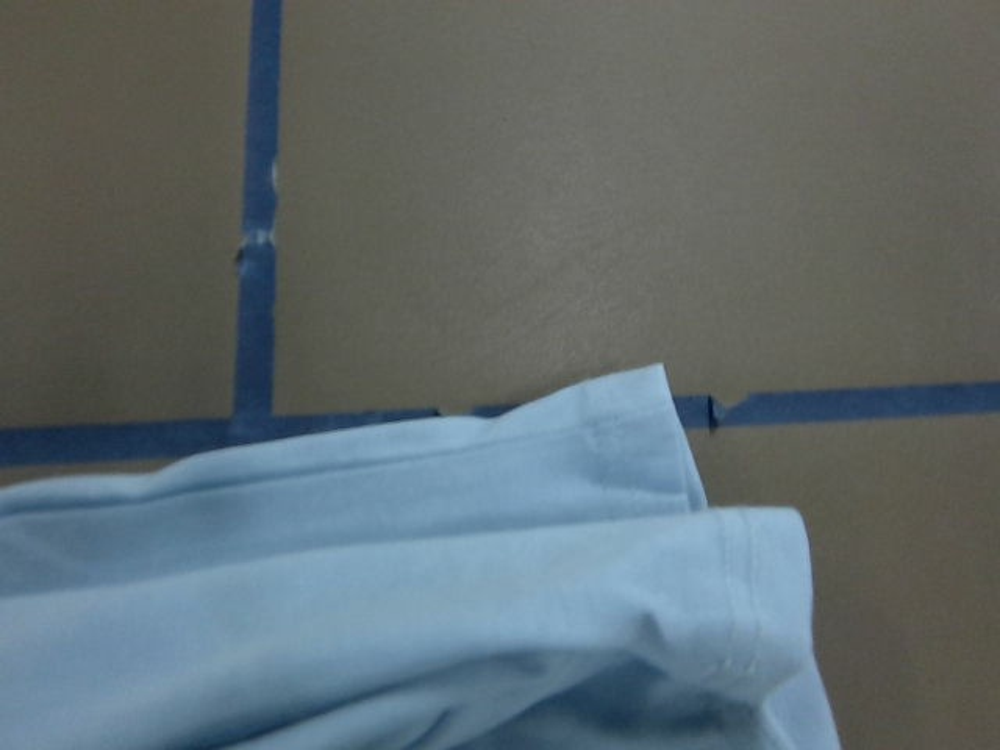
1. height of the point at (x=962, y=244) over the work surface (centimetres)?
0.0 cm
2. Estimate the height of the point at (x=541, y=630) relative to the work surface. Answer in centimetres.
1.5 cm
